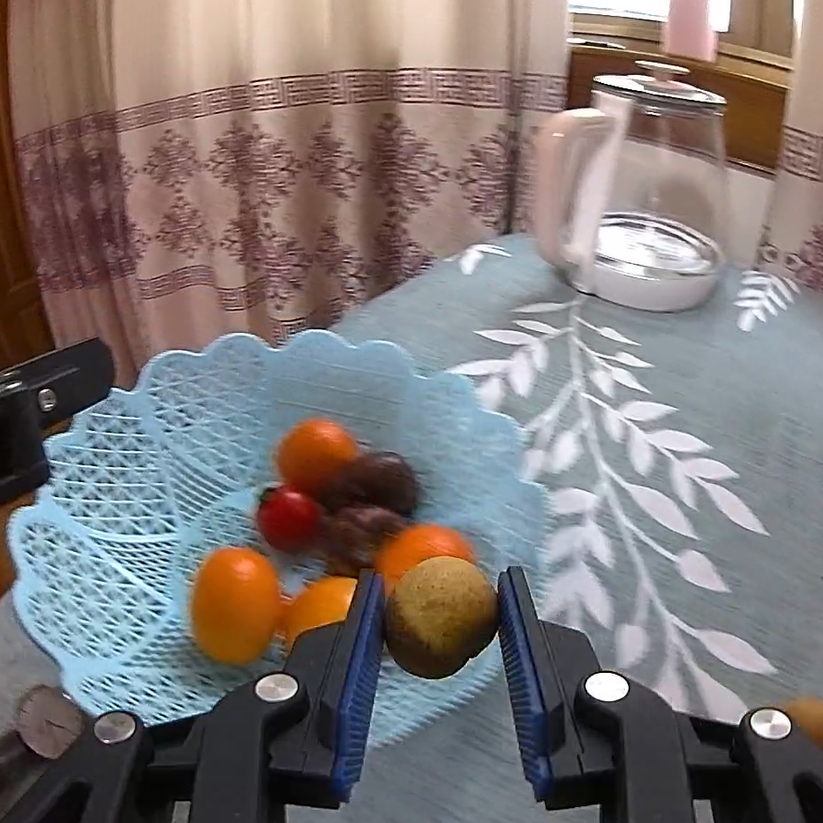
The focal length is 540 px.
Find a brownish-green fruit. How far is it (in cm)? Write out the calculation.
Location: (443, 602)
Endpoints: (391, 655), (485, 576)
Apparent size = √((485 - 391)² + (655 - 576)²) = 123 px
True size ≈ 2.6 cm
Distance from the camera = focal length · true size / apparent size = 540 · 2.6 / 123 = 11.4 cm
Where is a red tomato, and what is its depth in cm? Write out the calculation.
Location: (286, 518)
Endpoints: (280, 550), (295, 489)
Apparent size = √((295 - 280)² + (550 - 489)²) = 63 px
True size ≈ 2.8 cm
Distance from the camera = focal length · true size / apparent size = 540 · 2.8 / 63 = 24.0 cm
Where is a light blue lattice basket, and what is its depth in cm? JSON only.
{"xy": [159, 479], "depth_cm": 24.3}
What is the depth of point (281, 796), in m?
0.06
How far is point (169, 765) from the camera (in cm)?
6.2
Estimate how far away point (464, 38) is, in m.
0.52
